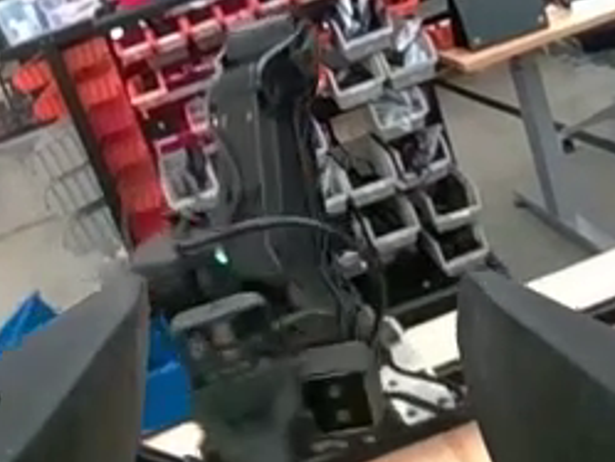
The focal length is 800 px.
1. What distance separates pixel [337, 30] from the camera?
226.3 centimeters
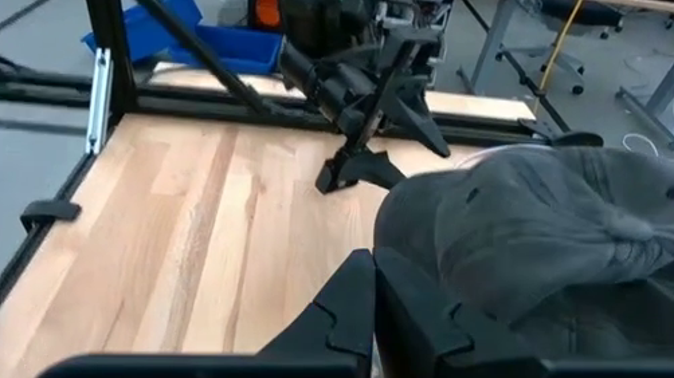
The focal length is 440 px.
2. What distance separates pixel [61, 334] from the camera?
40.1 centimeters
